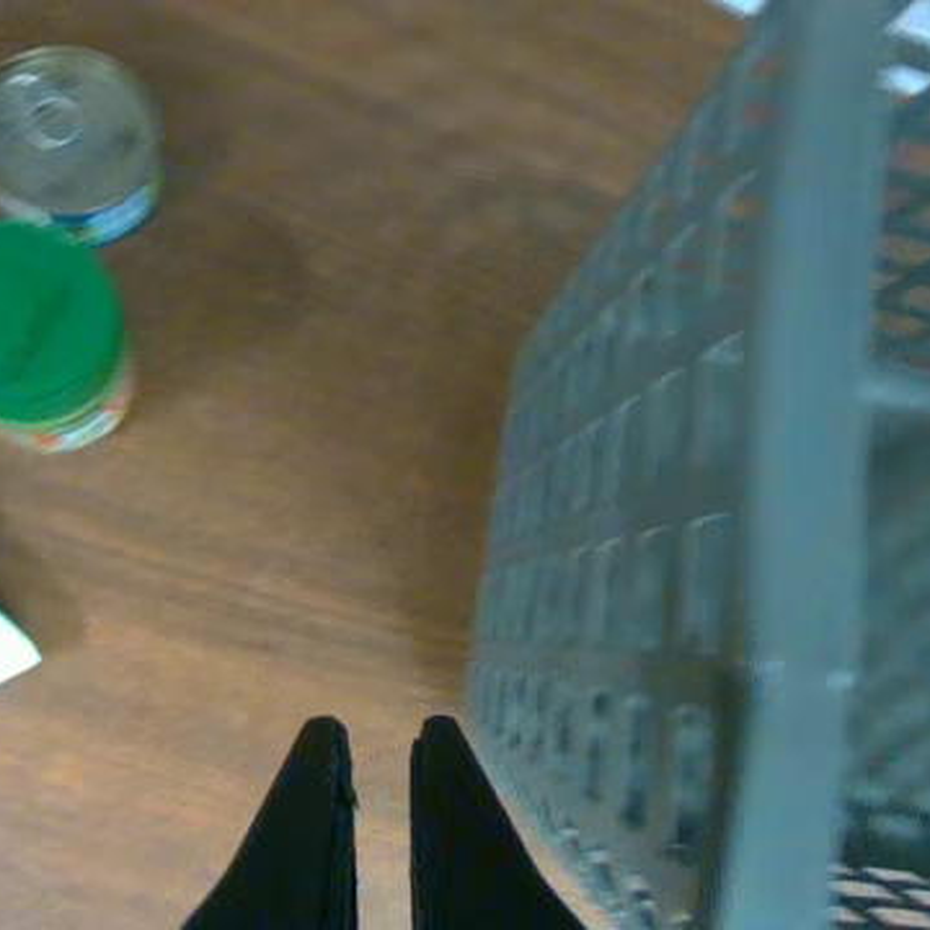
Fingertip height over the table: 276 millimetres
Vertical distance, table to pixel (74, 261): 85 millimetres
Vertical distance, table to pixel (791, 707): 281 millimetres
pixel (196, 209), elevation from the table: 0 millimetres
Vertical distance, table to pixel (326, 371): 0 millimetres
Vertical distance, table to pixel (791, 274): 281 millimetres
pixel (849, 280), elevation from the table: 283 millimetres
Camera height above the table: 374 millimetres
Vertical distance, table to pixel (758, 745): 281 millimetres
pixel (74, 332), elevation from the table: 82 millimetres
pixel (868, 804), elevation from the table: 26 millimetres
